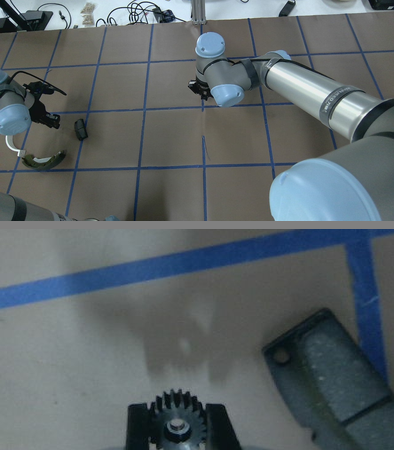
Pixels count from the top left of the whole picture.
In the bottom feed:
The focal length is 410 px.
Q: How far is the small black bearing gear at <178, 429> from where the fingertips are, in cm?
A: 1.5
